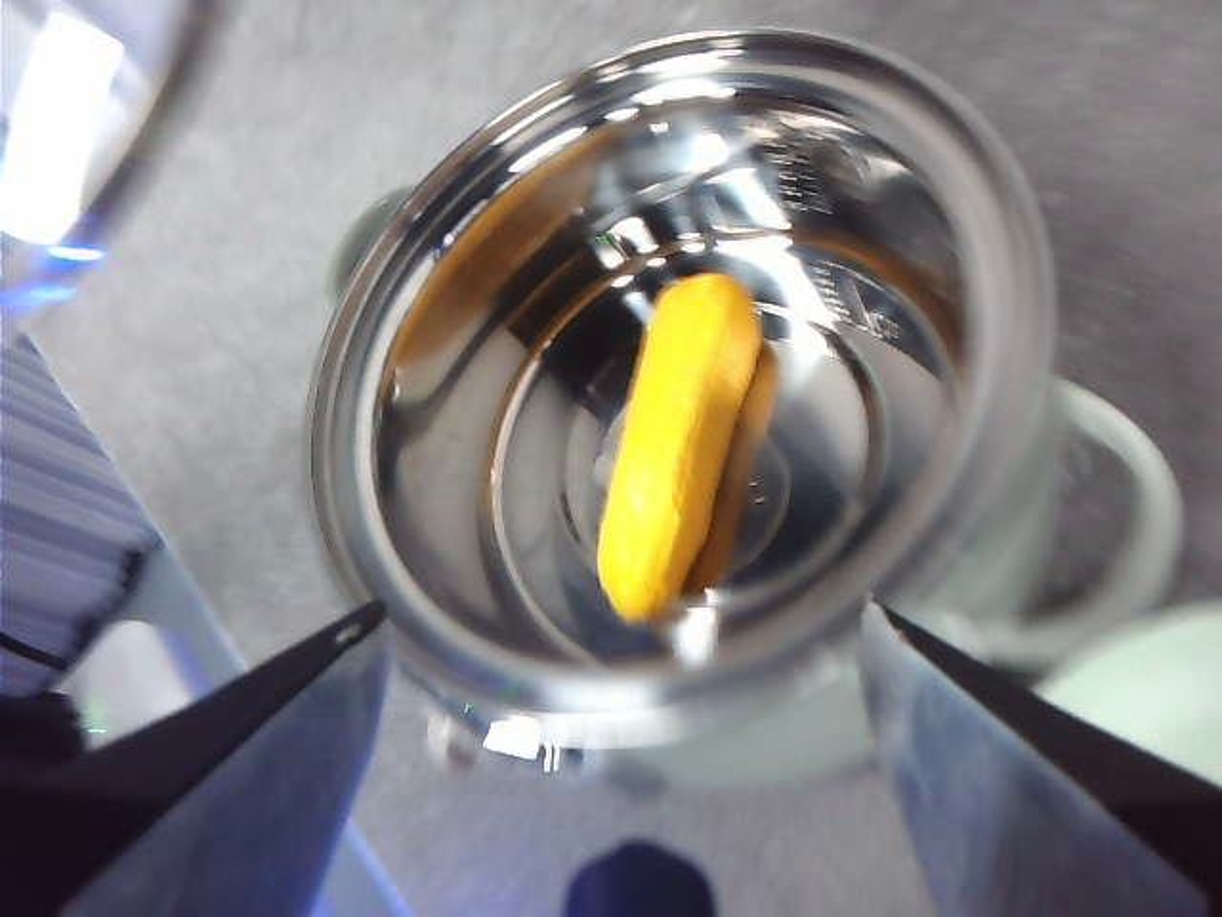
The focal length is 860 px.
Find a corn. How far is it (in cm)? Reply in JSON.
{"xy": [678, 444], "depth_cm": 29.6}
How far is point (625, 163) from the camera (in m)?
0.342
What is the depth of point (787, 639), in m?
0.212
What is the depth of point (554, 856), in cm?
35.5
